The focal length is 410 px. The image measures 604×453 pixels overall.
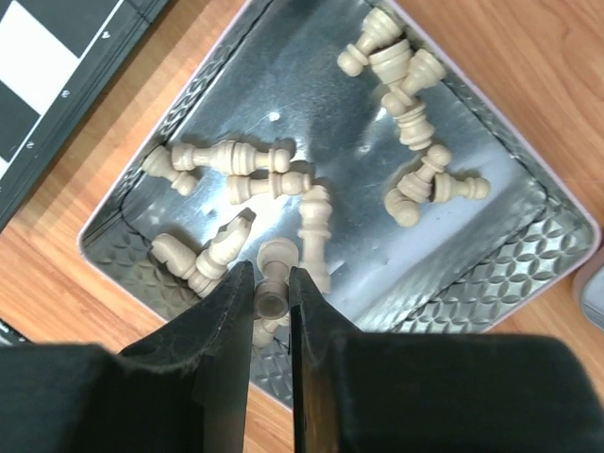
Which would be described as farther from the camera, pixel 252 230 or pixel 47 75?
pixel 252 230

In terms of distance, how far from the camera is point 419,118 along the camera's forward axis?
18.3 centimetres

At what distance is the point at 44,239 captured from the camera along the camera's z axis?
0.244 metres

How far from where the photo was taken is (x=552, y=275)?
0.596 feet

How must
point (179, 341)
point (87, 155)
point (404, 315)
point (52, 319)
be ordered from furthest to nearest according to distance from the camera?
point (52, 319)
point (404, 315)
point (87, 155)
point (179, 341)

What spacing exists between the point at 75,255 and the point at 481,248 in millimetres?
241

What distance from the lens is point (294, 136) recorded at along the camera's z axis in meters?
0.205

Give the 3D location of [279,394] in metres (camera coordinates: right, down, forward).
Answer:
(-0.012, 0.091, 0.220)

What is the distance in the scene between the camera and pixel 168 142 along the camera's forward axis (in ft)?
0.687

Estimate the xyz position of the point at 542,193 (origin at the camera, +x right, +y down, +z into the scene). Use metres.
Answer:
(0.121, -0.016, 0.207)

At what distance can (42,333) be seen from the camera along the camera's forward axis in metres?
0.275

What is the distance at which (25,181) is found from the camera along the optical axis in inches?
8.08

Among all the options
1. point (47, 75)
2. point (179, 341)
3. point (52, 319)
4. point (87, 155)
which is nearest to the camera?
point (179, 341)

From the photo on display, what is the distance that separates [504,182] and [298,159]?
0.105 m

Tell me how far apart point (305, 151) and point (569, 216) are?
0.126 m

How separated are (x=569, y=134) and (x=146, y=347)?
0.213 m

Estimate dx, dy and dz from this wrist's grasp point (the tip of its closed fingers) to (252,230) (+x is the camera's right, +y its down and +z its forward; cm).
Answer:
(-1.7, -1.5, 7.9)

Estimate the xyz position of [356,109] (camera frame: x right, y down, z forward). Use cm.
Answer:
(2.6, -5.7, 19.8)

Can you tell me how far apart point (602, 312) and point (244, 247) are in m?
0.206

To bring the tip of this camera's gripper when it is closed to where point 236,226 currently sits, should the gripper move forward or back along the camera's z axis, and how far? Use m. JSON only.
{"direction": "forward", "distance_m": 0.065}

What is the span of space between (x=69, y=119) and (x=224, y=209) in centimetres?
8.8

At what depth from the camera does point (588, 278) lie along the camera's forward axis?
0.222m

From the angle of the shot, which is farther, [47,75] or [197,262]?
[197,262]

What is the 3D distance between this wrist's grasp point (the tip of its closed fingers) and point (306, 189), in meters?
0.069

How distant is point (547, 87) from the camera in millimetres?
192

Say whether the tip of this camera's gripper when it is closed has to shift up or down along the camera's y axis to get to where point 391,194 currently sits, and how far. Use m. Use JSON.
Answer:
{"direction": "up", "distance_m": 0.033}

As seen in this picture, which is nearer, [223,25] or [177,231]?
[223,25]
